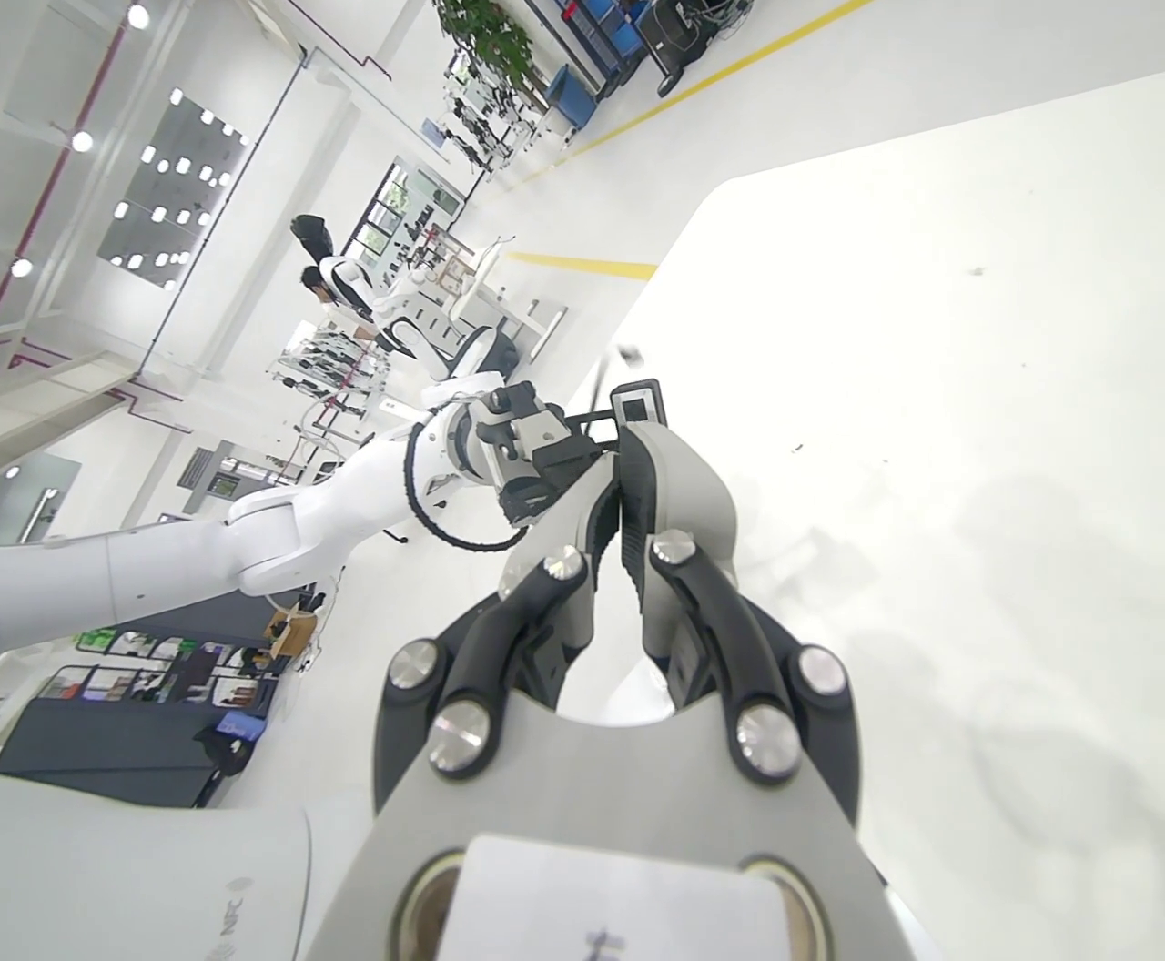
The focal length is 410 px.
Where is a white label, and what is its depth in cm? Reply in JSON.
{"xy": [528, 899], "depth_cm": 4.6}
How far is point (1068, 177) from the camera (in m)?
0.335
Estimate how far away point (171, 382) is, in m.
5.022
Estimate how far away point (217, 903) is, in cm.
25.7
